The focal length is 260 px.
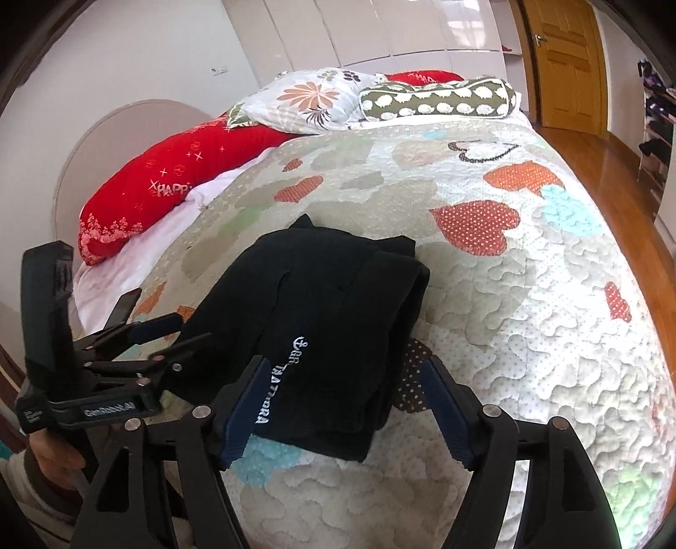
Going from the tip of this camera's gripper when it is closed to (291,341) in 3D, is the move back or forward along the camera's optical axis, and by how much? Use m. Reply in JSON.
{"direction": "forward", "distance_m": 0.039}

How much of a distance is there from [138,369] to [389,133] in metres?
0.58

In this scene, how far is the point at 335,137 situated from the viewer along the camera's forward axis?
1.843 ft

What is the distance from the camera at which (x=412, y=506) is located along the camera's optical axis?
0.10m

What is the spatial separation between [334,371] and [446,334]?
0.09 metres

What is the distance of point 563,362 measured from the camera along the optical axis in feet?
0.41

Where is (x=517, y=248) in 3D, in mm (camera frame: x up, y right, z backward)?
(39, 159, -199)

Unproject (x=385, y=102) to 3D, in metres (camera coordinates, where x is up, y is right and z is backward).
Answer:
(0.487, 0.105, -0.538)

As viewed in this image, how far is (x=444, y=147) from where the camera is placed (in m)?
0.37

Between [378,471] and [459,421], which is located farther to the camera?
[378,471]

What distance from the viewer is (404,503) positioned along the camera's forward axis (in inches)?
4.23

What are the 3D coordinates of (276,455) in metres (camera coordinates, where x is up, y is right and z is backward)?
(-0.111, -0.046, -0.146)

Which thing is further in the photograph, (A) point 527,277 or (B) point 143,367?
(A) point 527,277

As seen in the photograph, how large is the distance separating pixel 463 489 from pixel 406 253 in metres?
0.18

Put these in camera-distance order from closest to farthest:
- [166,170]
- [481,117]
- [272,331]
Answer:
[272,331] → [481,117] → [166,170]

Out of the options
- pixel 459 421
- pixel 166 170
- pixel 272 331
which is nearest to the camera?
pixel 459 421

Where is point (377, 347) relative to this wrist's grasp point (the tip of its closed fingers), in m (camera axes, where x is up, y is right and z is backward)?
(0.005, 0.017, -0.012)

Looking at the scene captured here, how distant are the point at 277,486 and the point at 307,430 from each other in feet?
0.17

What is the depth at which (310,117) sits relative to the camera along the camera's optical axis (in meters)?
0.61

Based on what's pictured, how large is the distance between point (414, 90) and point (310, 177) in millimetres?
414

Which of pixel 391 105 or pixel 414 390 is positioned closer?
pixel 414 390

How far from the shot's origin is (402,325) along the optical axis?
16.4 centimetres

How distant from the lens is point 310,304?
0.579 ft

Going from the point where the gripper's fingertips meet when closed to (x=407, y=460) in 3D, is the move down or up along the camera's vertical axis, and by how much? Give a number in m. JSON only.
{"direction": "down", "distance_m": 0.062}

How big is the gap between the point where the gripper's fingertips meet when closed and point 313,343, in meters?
0.04

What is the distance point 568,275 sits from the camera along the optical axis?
6.46 inches

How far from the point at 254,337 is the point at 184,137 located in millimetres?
861
